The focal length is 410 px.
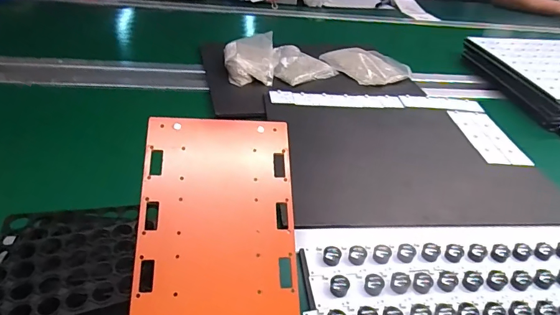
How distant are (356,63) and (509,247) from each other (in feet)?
1.794

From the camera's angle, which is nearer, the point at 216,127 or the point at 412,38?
the point at 216,127

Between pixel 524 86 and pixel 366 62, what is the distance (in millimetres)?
357

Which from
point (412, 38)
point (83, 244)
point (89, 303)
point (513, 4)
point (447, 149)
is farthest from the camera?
point (513, 4)

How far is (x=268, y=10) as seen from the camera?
1375 mm

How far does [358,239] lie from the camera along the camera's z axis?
548 mm

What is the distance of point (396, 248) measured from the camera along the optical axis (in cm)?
53.8

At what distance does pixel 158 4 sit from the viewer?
1313 millimetres

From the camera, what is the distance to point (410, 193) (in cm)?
63.3

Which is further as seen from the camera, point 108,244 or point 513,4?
point 513,4

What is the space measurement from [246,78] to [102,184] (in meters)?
0.442

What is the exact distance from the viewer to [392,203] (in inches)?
24.18

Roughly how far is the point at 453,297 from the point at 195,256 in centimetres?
31.4

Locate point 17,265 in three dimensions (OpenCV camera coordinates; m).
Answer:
(-0.261, 0.107, 0.403)

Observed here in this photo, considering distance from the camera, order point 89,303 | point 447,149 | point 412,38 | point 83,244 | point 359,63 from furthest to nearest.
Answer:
point 412,38
point 359,63
point 447,149
point 83,244
point 89,303

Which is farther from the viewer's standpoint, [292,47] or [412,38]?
[412,38]

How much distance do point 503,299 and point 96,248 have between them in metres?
0.479

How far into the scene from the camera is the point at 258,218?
0.433 meters

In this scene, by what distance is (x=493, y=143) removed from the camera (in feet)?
2.560

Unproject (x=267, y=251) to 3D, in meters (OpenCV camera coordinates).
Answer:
(-0.013, 0.097, 0.418)

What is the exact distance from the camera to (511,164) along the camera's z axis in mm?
737

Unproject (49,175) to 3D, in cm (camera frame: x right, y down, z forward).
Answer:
(-54.1, 4.3, 95.1)

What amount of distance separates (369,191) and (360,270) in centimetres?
15.3
